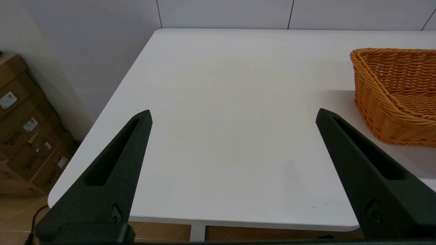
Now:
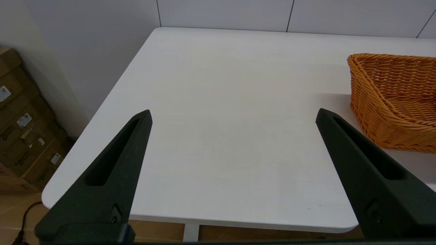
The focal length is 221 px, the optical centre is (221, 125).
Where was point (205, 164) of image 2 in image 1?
[209, 164]
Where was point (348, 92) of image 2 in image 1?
[352, 88]
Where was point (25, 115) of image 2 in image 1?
[31, 119]
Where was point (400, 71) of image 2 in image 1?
[405, 65]
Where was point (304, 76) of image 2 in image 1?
[306, 73]
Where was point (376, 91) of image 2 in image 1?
[380, 86]
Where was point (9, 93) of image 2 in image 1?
[15, 98]
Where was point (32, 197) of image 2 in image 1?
[40, 200]
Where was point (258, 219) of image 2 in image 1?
[262, 218]
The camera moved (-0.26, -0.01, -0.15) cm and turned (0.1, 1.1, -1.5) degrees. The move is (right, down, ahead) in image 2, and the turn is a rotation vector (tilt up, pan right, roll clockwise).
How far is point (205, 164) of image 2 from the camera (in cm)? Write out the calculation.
Same point in image 1: (209, 164)
Lens distortion: small
Corrected for the turn = (209, 164) rotated by (-0.1, -1.1, 1.5) degrees = (204, 164)
Parallax in x = 204 − 205 = -1 px, too small to triangulate
Depth ≈ 32.8 cm
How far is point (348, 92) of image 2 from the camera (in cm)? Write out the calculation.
Same point in image 1: (352, 88)
Lens distortion: small
Corrected for the turn = (352, 88) rotated by (-0.1, -1.1, 1.5) degrees = (347, 92)
Parallax in x = 347 − 348 = -1 px, too small to triangulate
Depth ≈ 47.3 cm
